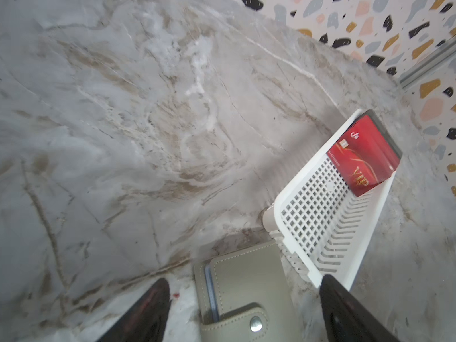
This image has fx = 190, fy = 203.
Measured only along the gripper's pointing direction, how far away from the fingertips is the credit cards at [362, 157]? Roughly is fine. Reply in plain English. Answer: 20 cm more.
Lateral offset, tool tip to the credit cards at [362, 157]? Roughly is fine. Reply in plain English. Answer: 17 cm right, roughly.
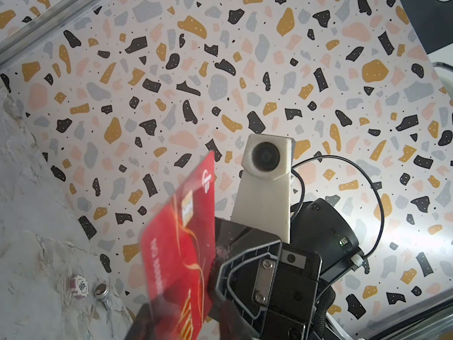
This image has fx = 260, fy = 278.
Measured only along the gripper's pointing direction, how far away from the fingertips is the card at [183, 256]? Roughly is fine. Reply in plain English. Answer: 1 cm more.
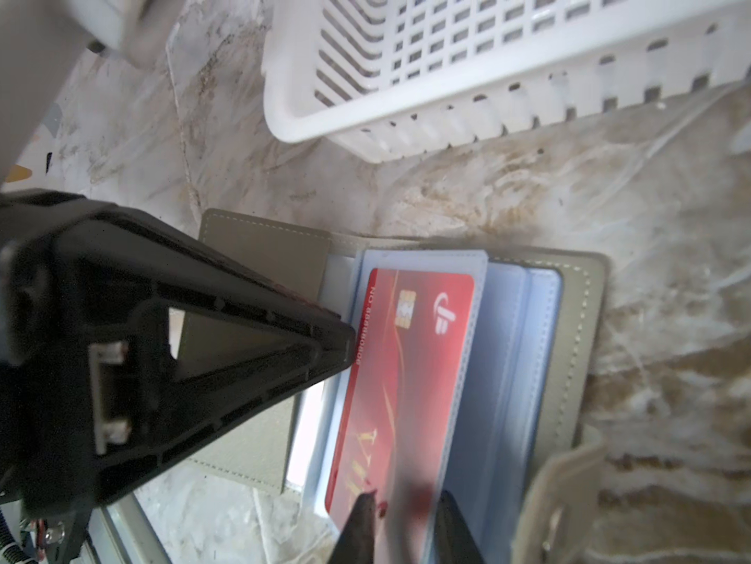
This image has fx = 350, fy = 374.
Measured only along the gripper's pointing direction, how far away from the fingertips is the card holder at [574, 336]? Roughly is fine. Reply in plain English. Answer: 2 cm more.
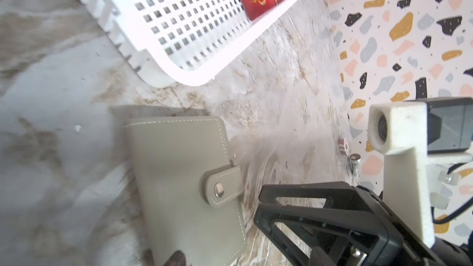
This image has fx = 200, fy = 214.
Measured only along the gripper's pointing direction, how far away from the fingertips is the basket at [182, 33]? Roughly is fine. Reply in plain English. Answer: 11 cm more.
